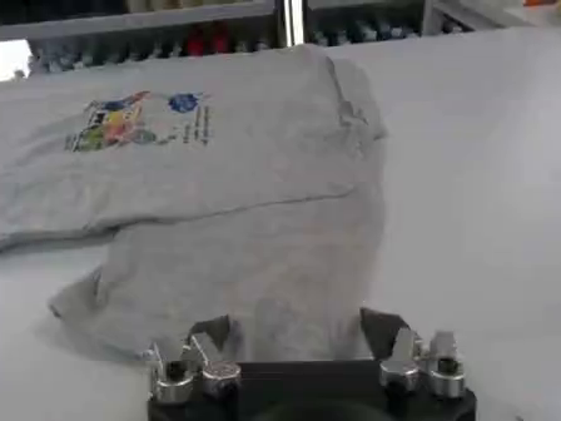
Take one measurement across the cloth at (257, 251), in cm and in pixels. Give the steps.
True size ≈ 18.2 cm
Endpoints: (109, 251), (375, 251)
Size in the image = 375 - 109 = 266 px
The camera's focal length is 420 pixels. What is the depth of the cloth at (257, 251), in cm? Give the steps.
Distance from the camera = focal length · true size / size in the image = 420 · 18.2 / 266 = 28.7 cm
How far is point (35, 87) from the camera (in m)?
0.57
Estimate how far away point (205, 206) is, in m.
0.32
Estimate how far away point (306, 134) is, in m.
0.40
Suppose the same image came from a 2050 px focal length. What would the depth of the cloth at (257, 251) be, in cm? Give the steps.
Distance from the camera = focal length · true size / size in the image = 2050 · 18.2 / 266 = 140.3 cm
